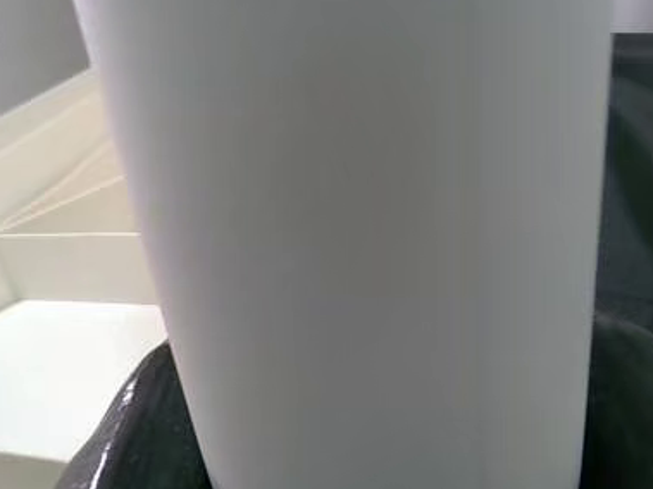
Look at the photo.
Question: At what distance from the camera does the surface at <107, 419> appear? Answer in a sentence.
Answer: The camera is separated from the surface at <107, 419> by 0.066 m.

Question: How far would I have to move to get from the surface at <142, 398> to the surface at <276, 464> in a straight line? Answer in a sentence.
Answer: The Euclidean distance from the surface at <142, 398> to the surface at <276, 464> measures 0.017 m.

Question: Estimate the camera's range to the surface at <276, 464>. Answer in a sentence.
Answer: The camera is separated from the surface at <276, 464> by 0.056 m.

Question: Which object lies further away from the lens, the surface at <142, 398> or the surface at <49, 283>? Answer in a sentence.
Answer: In this photo, of the surface at <142, 398> and the surface at <49, 283>, the more distant one is the surface at <49, 283>.

